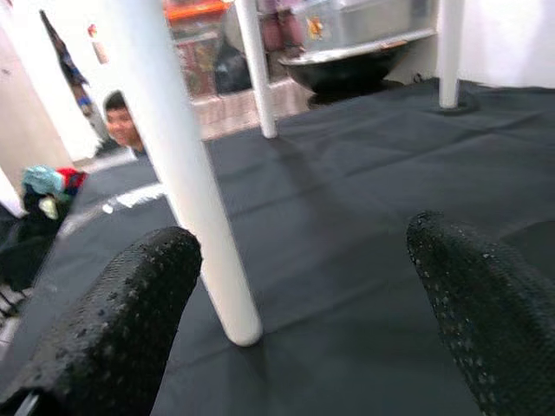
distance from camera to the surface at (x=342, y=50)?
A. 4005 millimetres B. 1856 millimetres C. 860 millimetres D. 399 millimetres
C.

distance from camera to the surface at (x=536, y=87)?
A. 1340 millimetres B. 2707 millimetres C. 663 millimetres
C.

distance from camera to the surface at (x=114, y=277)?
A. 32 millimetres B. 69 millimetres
B.

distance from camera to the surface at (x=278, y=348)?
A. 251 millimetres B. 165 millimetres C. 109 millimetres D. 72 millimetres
A.

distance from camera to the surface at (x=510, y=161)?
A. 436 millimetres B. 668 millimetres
A.

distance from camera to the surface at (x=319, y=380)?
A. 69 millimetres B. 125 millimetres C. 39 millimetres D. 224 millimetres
D.

